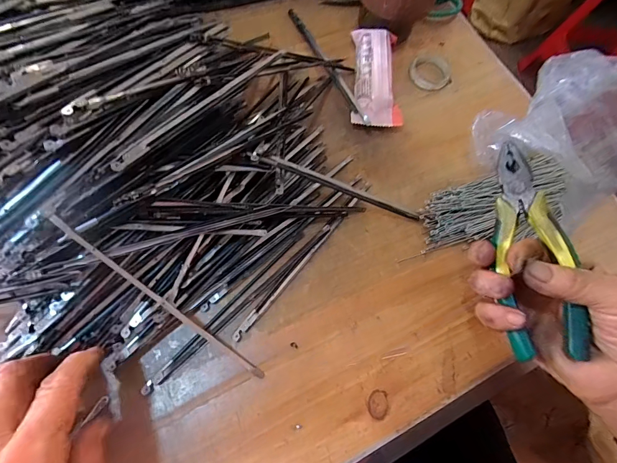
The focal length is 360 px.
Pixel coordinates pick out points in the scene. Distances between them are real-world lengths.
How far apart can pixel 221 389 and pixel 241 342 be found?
35 mm

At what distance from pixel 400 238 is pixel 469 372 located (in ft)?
0.413

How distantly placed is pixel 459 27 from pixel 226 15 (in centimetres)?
29.9

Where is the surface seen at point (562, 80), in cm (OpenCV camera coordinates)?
(23.5, -14.0, 33.1)

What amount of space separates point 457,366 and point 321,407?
117 millimetres

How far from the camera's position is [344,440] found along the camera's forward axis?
0.263 metres

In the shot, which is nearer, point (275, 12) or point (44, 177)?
point (44, 177)

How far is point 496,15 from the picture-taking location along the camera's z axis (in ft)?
4.661

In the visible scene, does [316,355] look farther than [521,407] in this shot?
No

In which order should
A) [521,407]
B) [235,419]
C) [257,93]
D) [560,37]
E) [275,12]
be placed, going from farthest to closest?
[560,37] > [521,407] > [275,12] > [257,93] > [235,419]

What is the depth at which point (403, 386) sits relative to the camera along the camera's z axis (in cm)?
28.2

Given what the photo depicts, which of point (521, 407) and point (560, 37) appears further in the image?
point (560, 37)

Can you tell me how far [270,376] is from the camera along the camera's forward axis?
27.1cm

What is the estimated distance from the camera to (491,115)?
33.4 centimetres

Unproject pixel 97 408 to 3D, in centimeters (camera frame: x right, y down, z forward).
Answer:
(-14.6, 12.2, 24.7)

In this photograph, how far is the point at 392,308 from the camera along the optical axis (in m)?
0.306

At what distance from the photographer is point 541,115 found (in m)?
0.320

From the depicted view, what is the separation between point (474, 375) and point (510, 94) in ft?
1.076

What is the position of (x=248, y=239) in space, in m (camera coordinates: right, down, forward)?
(-0.050, 0.007, 0.299)

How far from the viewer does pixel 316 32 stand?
431mm

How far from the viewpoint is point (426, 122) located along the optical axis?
15.41 inches

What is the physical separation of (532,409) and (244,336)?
0.491m

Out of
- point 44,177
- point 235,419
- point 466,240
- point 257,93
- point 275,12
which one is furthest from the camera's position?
point 275,12
